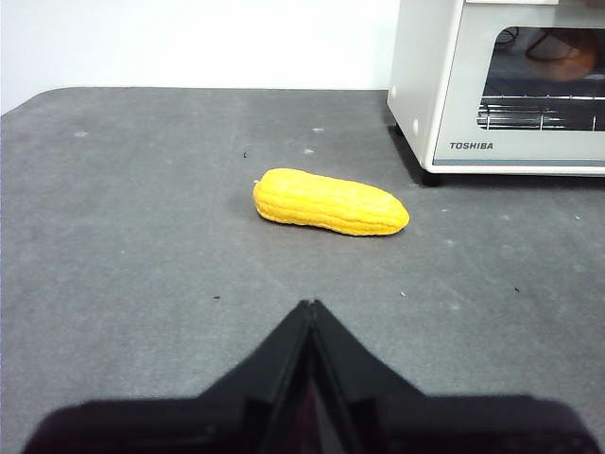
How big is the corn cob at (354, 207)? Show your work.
Actual size ≈ 13.7 cm
Opposite edges: (252, 190), (410, 217)
Size in pixels = √((410 − 252)² + (217 − 190)²) = 160 px
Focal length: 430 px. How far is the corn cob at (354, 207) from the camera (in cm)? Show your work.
Distance = focal length × actual size ÷ size in pixels = 430 × 13.7 ÷ 160 = 36.8 cm
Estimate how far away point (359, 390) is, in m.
0.079
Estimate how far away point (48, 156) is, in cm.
48.2
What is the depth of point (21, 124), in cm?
56.0
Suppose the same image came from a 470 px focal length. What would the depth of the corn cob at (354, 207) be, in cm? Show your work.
Distance = focal length × actual size ÷ size in pixels = 470 × 13.7 ÷ 160 = 40.2 cm
